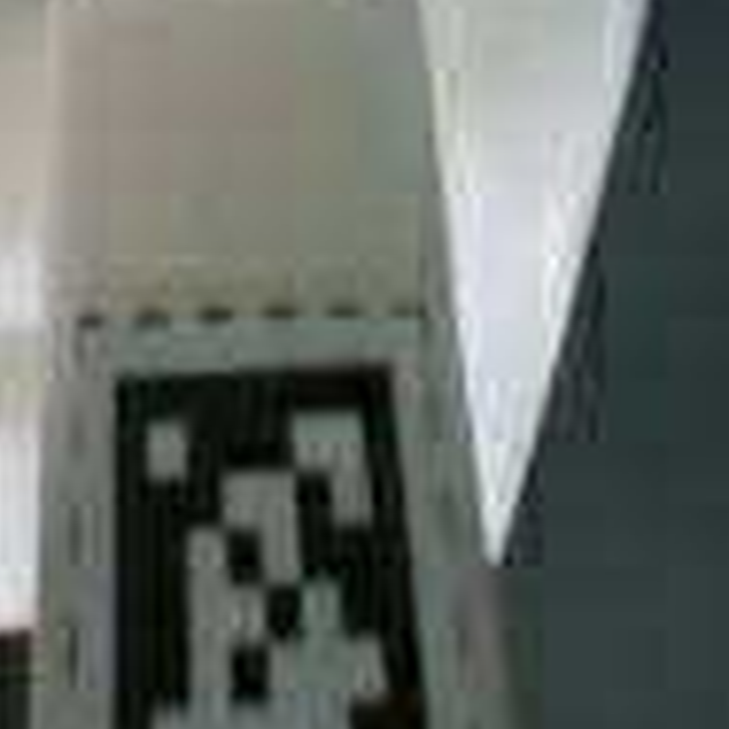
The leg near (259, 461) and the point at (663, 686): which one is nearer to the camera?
the leg near (259, 461)
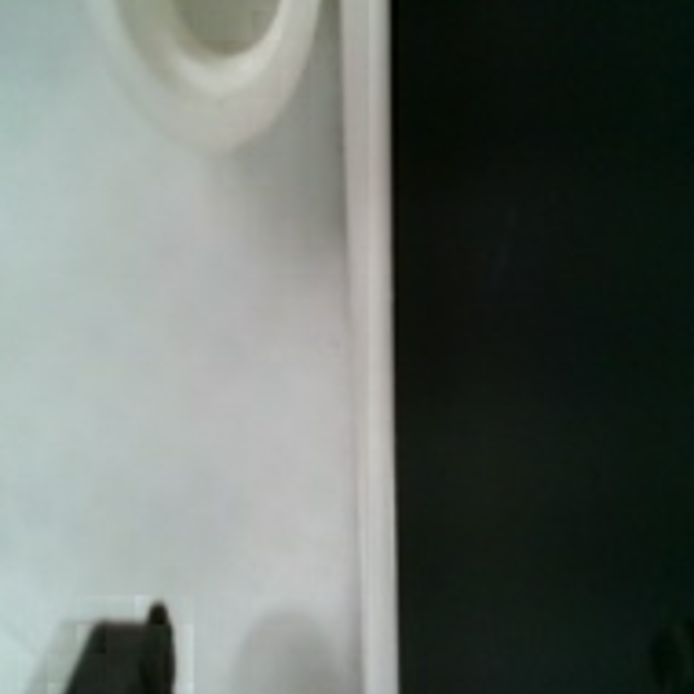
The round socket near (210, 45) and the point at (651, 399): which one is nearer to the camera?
the round socket near (210, 45)
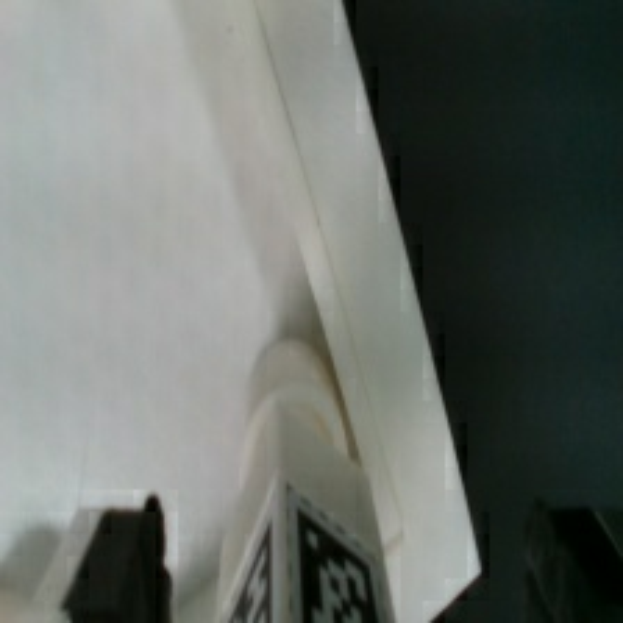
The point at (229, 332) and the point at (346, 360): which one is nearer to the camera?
the point at (346, 360)
